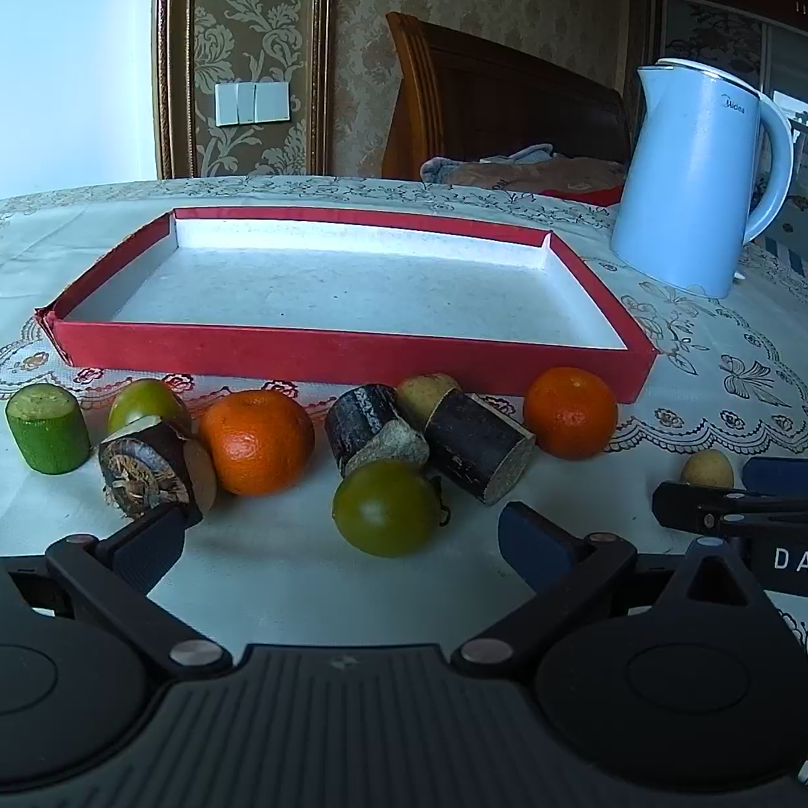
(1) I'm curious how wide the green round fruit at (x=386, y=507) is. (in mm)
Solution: Somewhere near 32 millimetres.
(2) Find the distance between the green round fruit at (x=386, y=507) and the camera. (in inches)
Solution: 5.9 inches.
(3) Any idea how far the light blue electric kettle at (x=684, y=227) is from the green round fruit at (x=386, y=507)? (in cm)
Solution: Just about 43.6 centimetres.
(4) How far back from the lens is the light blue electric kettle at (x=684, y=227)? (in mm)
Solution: The light blue electric kettle at (x=684, y=227) sits about 379 millimetres away.
